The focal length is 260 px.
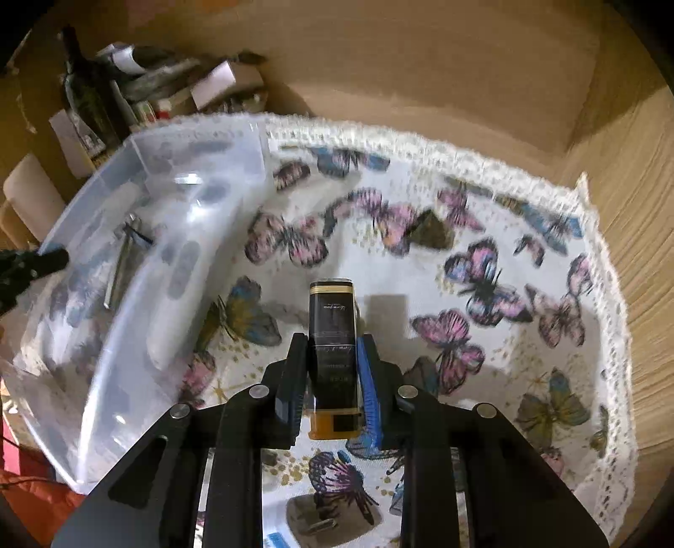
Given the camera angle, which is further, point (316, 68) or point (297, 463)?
point (316, 68)

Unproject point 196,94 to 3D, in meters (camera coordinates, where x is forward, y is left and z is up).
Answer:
(0.241, 0.176, 0.242)

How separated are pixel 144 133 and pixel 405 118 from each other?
30.9 centimetres

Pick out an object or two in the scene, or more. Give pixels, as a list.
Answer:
- butterfly-print lace-edged cloth [484, 269]

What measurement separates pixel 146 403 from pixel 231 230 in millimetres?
139

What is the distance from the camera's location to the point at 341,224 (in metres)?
0.203

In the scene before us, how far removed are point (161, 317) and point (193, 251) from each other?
2.00 inches

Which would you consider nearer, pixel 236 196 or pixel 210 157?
pixel 236 196

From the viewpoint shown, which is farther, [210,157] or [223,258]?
[210,157]

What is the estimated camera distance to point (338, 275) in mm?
179

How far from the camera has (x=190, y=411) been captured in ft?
0.216

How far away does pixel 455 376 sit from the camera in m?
0.138

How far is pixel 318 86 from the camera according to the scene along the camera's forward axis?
27.8 cm

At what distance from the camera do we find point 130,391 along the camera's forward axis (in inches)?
5.10

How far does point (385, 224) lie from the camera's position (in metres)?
0.203

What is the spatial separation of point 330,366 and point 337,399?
0.015 meters

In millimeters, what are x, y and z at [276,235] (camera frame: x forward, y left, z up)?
(197, 42, 34)

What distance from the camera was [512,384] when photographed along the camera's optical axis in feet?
0.427
